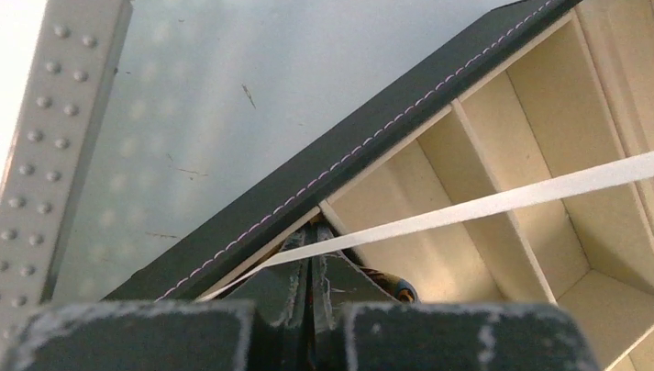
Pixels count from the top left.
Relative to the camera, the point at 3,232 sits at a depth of 7.1 cm.
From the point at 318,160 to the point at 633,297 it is 19.9 cm.
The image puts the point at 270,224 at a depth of 12.8 cm.
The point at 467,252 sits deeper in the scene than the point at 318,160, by 6.7 cm.
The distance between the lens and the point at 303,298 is 7.7 cm.
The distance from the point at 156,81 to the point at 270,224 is 7.3 cm.
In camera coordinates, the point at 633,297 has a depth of 22.0 cm.
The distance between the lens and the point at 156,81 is 14.8 cm.
